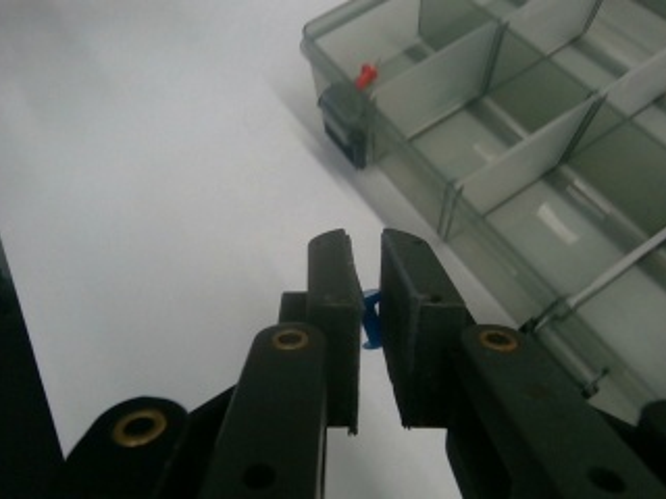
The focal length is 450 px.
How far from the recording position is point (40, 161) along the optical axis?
0.733 ft

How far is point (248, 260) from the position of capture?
0.190 metres

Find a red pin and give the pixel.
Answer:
(363, 73)

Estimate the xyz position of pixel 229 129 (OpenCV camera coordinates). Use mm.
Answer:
(-51, -59, 220)

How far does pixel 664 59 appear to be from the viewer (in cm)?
16.5

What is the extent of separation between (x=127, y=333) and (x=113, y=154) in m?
0.094

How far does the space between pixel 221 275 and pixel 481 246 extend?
10.4 centimetres

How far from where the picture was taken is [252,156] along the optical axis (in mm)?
212

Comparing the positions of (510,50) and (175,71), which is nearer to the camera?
(510,50)

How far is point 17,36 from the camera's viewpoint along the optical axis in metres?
0.265

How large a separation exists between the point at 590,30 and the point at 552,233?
117 mm

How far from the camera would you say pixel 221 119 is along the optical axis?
8.80 inches

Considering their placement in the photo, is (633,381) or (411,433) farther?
(411,433)

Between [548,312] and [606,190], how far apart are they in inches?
3.06

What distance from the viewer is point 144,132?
0.225 metres

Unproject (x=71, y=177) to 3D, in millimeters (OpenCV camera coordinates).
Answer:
(-128, -35, 217)

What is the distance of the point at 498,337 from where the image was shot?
0.241ft

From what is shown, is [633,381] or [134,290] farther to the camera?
[134,290]
